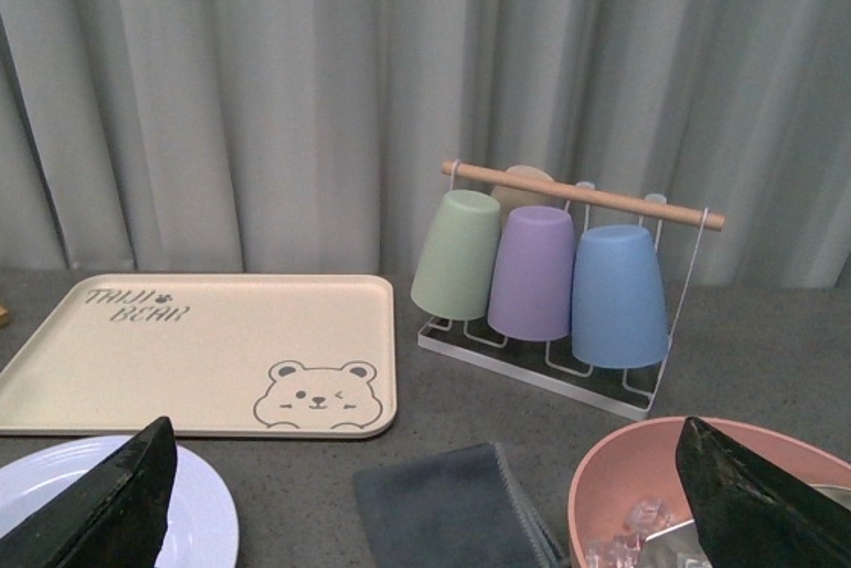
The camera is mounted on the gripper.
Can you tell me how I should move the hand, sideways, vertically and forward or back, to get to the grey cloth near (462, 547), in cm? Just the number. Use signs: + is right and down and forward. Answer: (+6.0, +28.8, +19.8)
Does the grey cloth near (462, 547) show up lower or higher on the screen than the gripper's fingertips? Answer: lower
